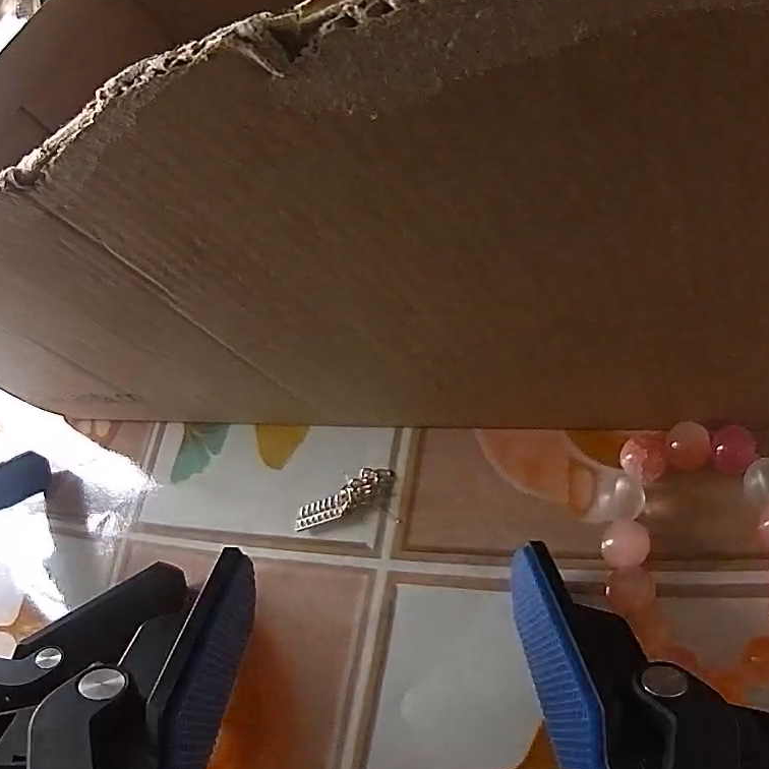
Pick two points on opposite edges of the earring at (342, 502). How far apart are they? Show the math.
True size ≈ 3.1 cm
Endpoints: (297, 531), (392, 472)
Size in pixels = √((392 - 297)² + (531 - 472)²) = 112 px
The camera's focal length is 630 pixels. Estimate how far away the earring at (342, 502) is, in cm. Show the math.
Distance from the camera = focal length × true size / size in pixels = 630 × 3.1 / 112 = 17.4 cm
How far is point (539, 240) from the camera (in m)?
0.084
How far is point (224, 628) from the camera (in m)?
0.102
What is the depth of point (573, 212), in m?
0.076
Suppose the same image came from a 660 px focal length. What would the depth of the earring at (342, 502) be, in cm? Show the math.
Distance from the camera = focal length × true size / size in pixels = 660 × 3.1 / 112 = 18.3 cm
